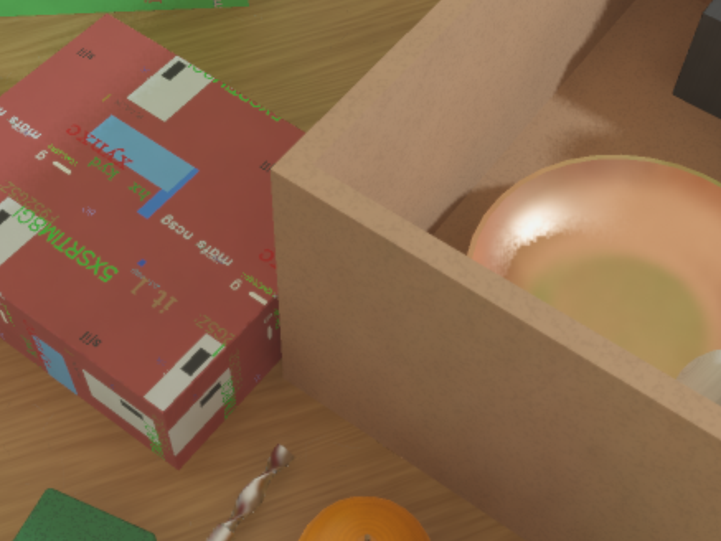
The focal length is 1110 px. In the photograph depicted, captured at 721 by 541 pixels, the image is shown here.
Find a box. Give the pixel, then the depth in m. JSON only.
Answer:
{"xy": [111, 231], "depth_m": 0.545}

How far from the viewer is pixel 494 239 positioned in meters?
0.59

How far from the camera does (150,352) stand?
1.666 feet

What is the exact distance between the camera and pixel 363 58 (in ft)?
2.31

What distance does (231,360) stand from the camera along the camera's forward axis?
1.719ft

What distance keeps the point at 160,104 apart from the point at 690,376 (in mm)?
304

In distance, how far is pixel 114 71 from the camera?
60.5cm

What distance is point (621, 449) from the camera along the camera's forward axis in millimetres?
416

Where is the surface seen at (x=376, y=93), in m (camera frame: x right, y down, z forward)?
(0.007, -0.073, 0.456)

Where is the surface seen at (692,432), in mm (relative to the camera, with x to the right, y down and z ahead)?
(115, 56, 380)

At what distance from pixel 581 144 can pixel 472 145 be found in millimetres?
97

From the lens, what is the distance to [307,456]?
21.61 inches

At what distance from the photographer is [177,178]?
56.5 cm
